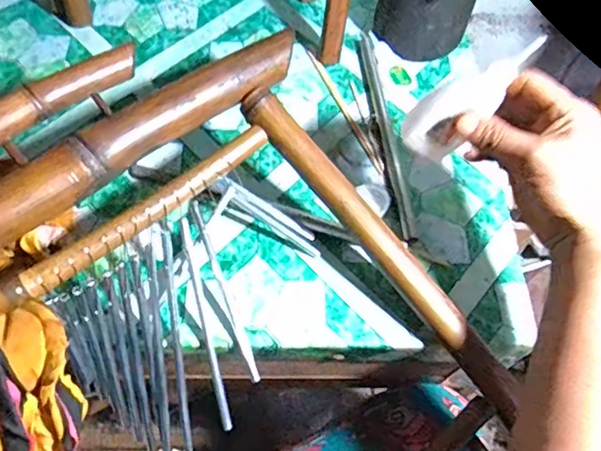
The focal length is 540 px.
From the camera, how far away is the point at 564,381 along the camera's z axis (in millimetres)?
296

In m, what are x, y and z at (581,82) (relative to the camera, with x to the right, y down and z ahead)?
(0.418, -0.213, 0.801)

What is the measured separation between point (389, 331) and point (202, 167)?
18.7cm

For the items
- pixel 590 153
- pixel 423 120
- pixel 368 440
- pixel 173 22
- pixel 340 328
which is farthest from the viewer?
pixel 173 22

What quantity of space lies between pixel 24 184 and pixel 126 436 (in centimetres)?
62.8

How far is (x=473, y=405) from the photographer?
1.273 feet

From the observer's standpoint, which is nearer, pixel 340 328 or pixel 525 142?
pixel 525 142

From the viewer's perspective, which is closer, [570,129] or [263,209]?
[570,129]

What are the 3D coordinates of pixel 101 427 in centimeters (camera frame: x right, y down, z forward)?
(-31.6, 32.0, 85.4)

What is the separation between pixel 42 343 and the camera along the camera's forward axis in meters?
0.316

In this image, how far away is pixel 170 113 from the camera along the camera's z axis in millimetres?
381

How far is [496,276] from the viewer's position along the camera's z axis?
0.441 m

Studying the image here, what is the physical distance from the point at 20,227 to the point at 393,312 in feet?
0.886

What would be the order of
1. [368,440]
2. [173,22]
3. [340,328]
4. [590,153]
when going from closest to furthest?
1. [590,153]
2. [340,328]
3. [368,440]
4. [173,22]

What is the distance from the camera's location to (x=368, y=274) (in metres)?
0.436

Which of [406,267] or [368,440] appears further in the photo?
[368,440]

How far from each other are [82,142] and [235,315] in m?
0.165

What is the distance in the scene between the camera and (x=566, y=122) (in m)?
0.335

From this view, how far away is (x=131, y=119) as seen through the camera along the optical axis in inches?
14.49

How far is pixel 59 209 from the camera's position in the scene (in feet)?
1.125

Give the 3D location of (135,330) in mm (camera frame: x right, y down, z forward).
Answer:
(-121, 77, 394)

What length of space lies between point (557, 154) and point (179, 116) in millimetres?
253

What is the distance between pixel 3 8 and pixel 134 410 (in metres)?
0.421
